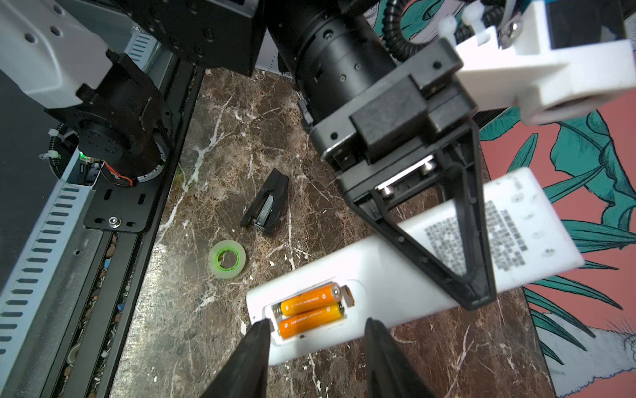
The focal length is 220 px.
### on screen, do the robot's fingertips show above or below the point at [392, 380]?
above

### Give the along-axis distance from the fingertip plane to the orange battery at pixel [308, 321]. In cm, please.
3.0

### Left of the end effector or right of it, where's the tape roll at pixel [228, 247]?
left

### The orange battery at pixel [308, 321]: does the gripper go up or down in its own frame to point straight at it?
down

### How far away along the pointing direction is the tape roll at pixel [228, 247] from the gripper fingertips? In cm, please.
20.5

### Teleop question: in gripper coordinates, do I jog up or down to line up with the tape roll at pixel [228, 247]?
down

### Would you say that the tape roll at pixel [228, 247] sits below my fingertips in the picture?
no

